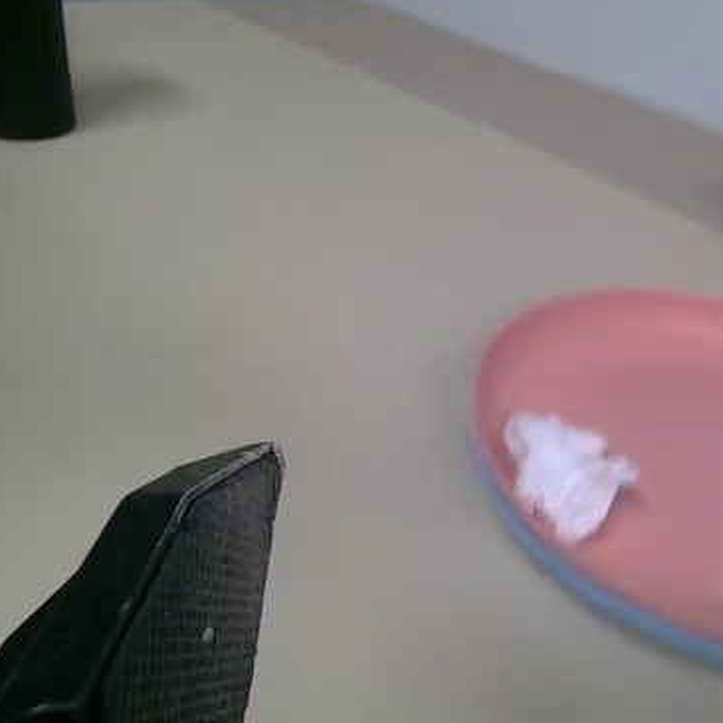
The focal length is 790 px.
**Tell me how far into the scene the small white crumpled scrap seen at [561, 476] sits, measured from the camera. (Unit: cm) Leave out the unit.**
28.3

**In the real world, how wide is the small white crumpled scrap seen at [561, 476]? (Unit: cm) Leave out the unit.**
5.2

